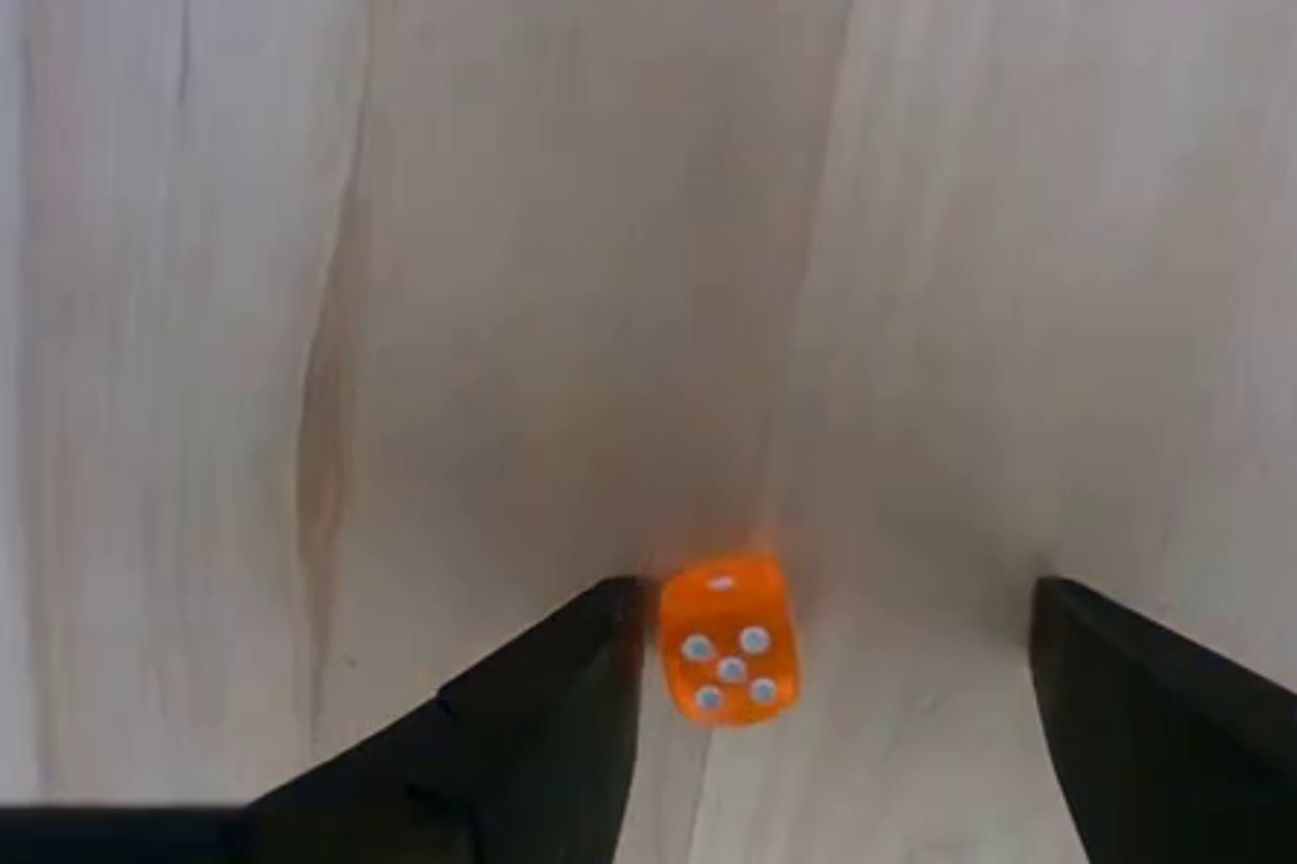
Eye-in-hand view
The small orange die appears at a camera distance of ten centimetres.
